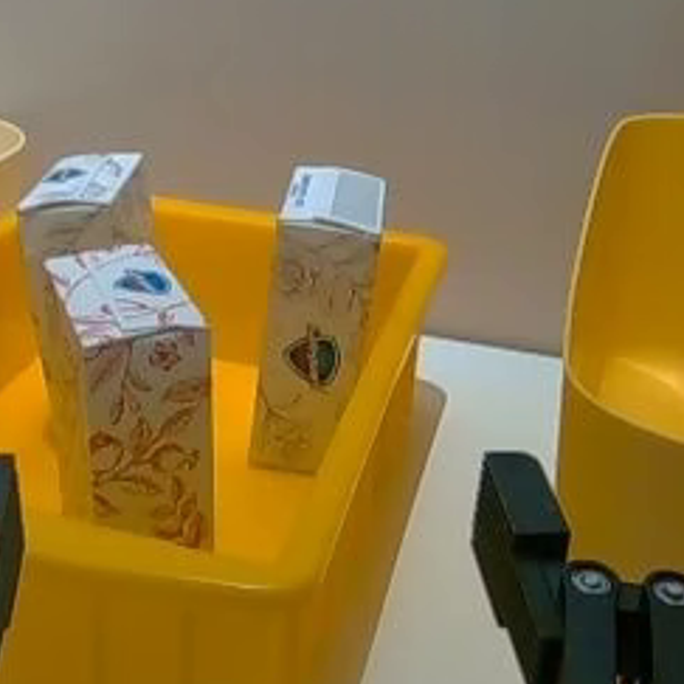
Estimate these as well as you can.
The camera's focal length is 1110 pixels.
The overall length of the carton at pixel (330,223) works out to 112 millimetres.
The carton at pixel (330,223) is at a depth of 372 millimetres.
The width across the carton at pixel (330,223) works out to 33 millimetres.
